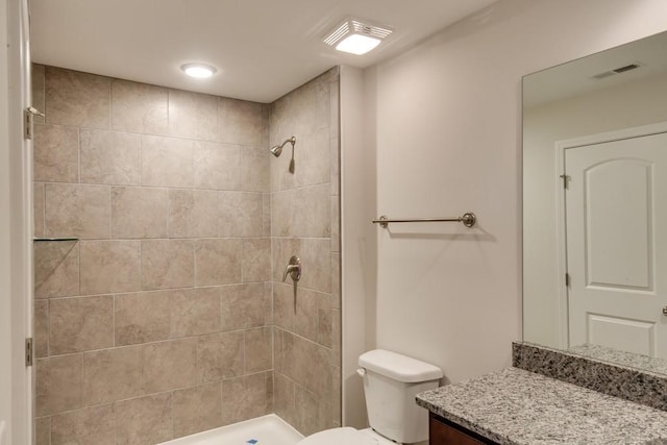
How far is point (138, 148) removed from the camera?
267 centimetres

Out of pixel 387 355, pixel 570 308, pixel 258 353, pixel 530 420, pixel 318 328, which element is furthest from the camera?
pixel 258 353

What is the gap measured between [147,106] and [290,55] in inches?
39.8

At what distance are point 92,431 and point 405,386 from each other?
6.07 ft

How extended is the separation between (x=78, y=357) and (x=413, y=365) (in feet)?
6.11

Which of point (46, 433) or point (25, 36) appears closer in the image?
point (25, 36)

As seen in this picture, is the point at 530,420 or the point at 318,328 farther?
the point at 318,328

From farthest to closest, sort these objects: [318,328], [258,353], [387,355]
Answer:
1. [258,353]
2. [318,328]
3. [387,355]

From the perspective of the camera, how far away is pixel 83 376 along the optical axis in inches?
98.7

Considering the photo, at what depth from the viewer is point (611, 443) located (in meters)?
1.12

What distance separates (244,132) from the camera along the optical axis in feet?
10.1

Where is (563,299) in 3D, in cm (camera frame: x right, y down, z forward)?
(82, 27, 158)

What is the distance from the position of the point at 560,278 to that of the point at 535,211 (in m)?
0.26

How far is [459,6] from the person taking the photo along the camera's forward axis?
72.0 inches

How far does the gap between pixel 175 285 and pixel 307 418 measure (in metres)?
1.17

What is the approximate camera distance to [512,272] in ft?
5.70

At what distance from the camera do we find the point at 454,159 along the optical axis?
1.98m

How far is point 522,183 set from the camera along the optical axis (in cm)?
169

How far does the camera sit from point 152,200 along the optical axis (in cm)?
271

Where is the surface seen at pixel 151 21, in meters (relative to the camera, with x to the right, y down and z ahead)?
(-0.79, -0.87, 1.92)

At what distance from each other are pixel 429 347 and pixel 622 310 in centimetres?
88

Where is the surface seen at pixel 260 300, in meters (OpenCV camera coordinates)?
(-0.52, 0.55, 3.11)

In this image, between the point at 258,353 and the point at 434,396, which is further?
the point at 258,353
